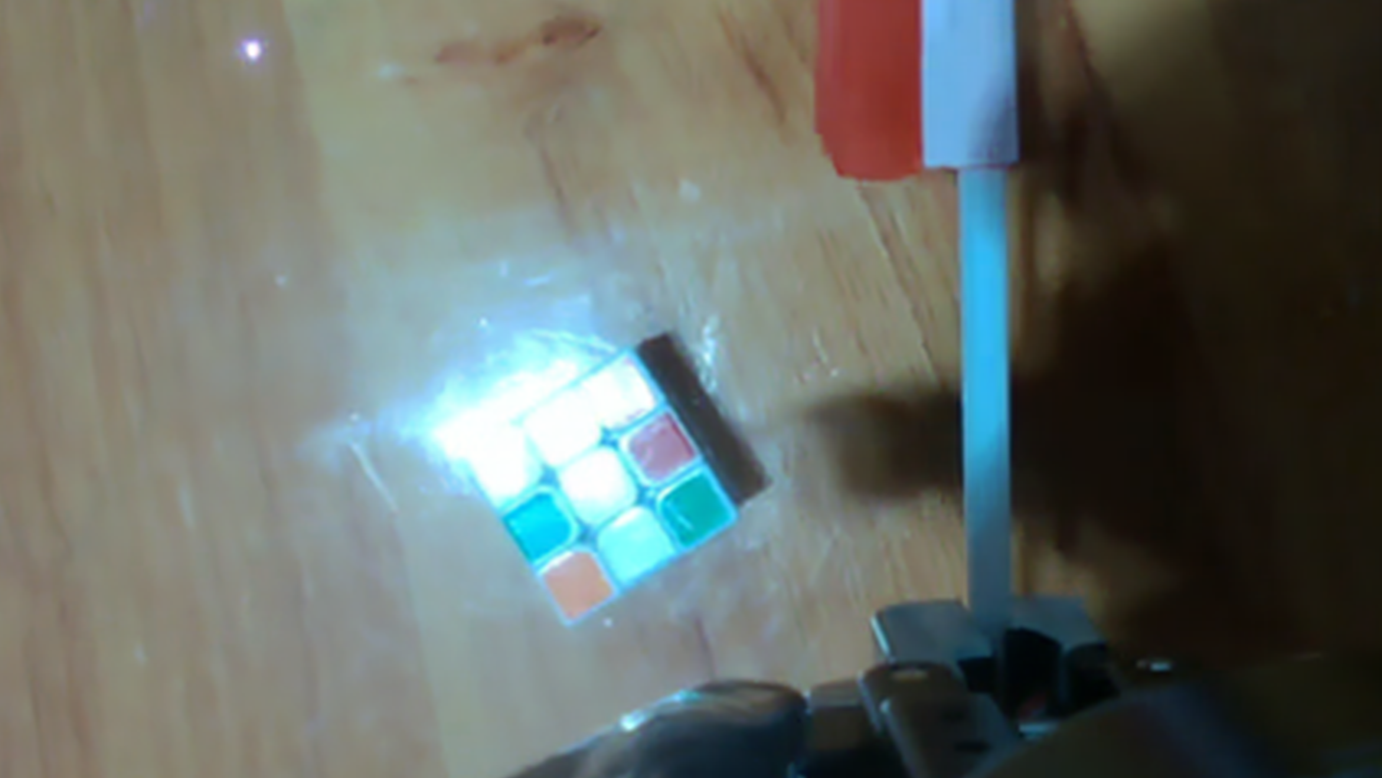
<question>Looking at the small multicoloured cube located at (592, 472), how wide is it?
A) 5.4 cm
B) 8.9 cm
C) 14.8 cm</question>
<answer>A) 5.4 cm</answer>
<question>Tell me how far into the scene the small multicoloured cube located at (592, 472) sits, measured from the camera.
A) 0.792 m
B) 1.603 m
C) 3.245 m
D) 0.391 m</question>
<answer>D) 0.391 m</answer>
